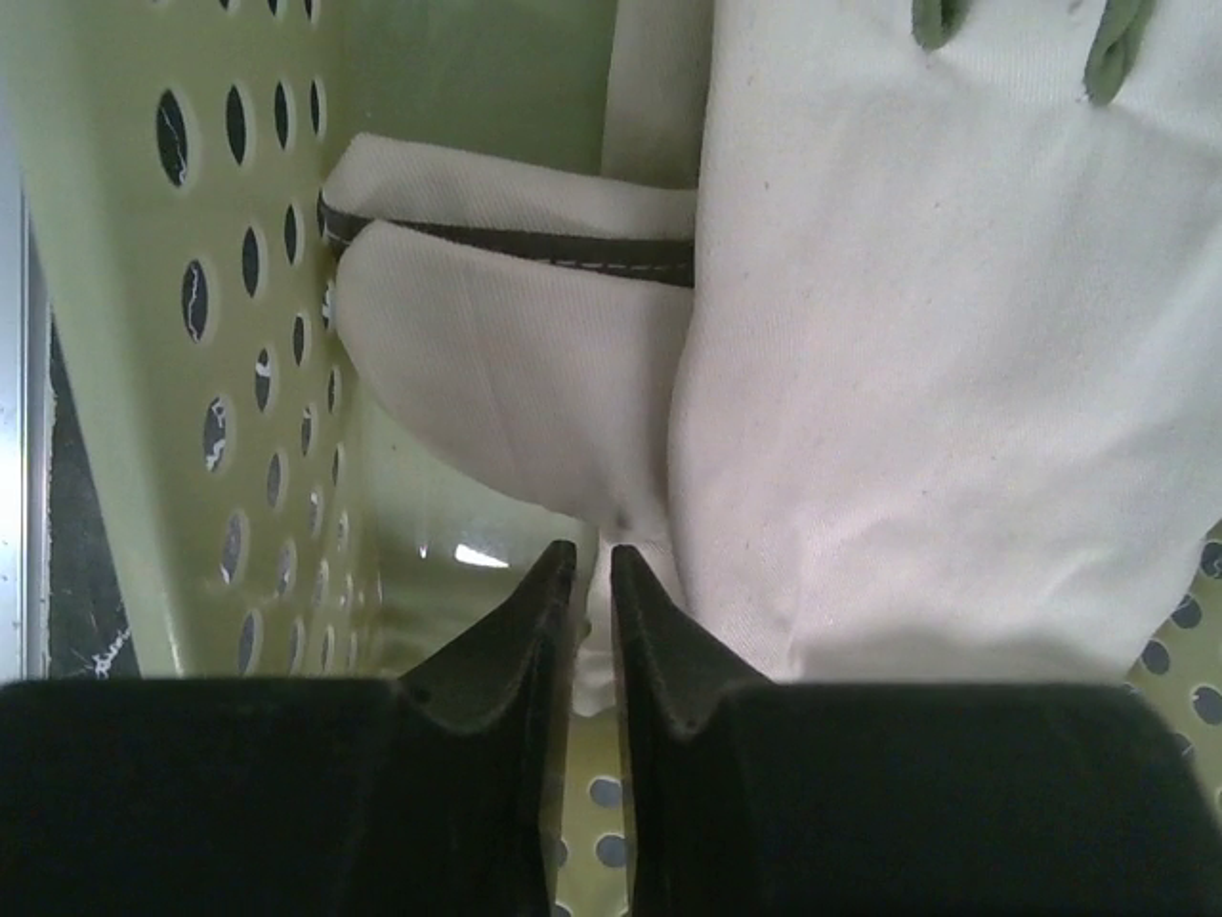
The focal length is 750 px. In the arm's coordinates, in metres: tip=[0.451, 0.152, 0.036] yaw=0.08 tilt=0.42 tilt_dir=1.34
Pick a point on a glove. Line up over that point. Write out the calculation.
Glove: pixel (917, 344)
Going straight down, the gripper lands at: (590, 551)
Offset right in the image ≈ 0.059 m
Offset up in the image ≈ 0.043 m
Image right, in the arm's axes = (cos(yaw), sin(yaw)) = (cos(0.08), sin(0.08)) = (0.997, 0.080)
Image up, in the arm's axes = (-sin(yaw), cos(yaw)) = (-0.080, 0.997)
Move = offset right · image right + offset up · image up = 0.059 · (0.997, 0.080) + 0.043 · (-0.080, 0.997) = (0.055, 0.048) m
New position = tip + move = (0.451, 0.152) + (0.055, 0.048) = (0.506, 0.200) m
Length of the move = √(0.055² + 0.048²) = 0.073 m
Lined up to begin with (within 0.02 m)? 0.073 ≥ 0.02, so no
